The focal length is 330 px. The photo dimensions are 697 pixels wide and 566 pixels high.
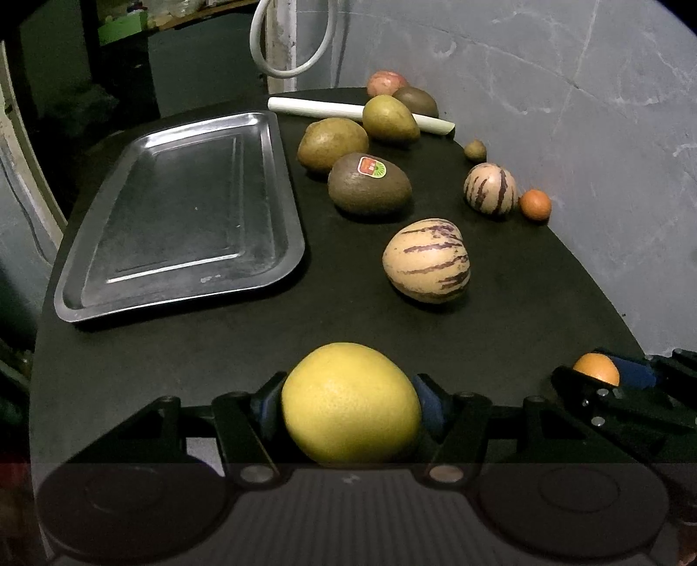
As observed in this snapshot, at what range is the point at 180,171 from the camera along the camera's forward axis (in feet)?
0.96

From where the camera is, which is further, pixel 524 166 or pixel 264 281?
pixel 524 166

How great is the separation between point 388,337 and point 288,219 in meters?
0.11

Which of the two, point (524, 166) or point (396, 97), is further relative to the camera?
point (396, 97)

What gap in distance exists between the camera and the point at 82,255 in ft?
0.67

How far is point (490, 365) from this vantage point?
0.19 meters

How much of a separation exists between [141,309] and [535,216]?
339 mm

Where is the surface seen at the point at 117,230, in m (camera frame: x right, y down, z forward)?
(-0.218, -0.066, 0.237)

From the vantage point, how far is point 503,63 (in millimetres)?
249

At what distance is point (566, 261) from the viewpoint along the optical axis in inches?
9.94

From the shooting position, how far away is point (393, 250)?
188 mm

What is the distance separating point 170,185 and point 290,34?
1.837 ft

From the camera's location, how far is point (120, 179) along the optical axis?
277 millimetres

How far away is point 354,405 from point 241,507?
0.07m

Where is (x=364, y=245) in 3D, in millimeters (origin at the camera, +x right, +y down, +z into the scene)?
(10, -42, 239)

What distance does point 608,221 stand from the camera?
0.21 meters

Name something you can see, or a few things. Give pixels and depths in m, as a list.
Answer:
- large yellow citrus fruit (351,403): 0.114 m
- white tube (314,107): 0.363 m
- empty metal tray (183,213): 0.253 m
- stickered kiwi (369,184): 0.223 m
- small tangerine (535,203): 0.265 m
- reddish fruit (386,83): 0.388 m

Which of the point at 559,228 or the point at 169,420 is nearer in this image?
the point at 169,420
